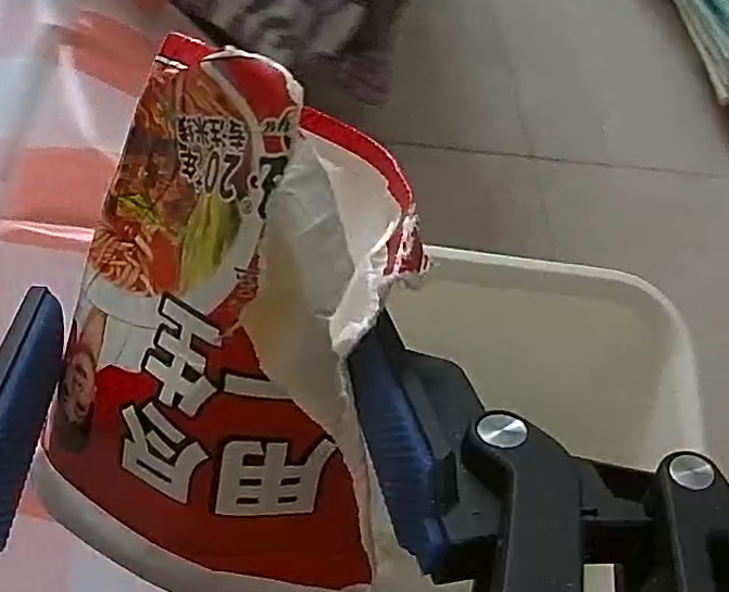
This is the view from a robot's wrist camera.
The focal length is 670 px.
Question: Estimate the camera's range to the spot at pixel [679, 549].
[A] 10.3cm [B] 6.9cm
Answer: B

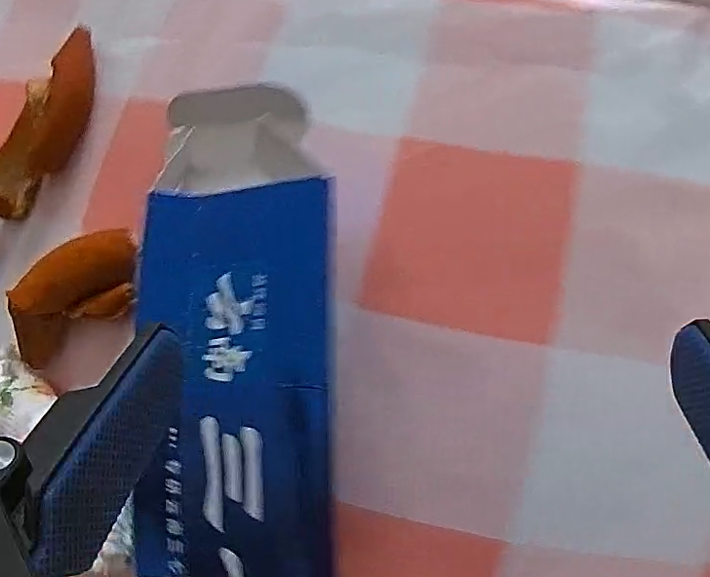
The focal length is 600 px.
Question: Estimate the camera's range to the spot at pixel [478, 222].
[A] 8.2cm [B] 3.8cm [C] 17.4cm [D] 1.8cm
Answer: C

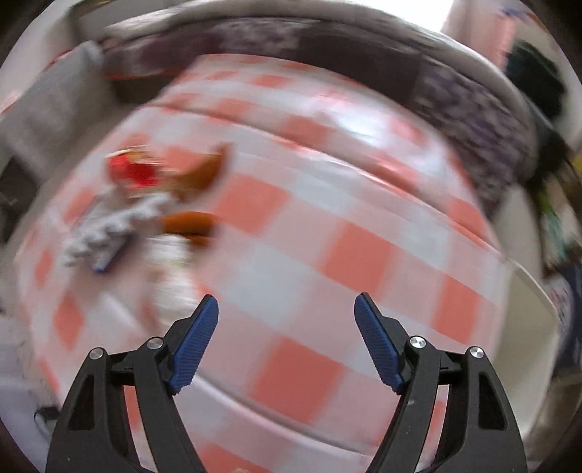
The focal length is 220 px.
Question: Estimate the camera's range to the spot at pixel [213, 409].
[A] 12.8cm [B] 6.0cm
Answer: A

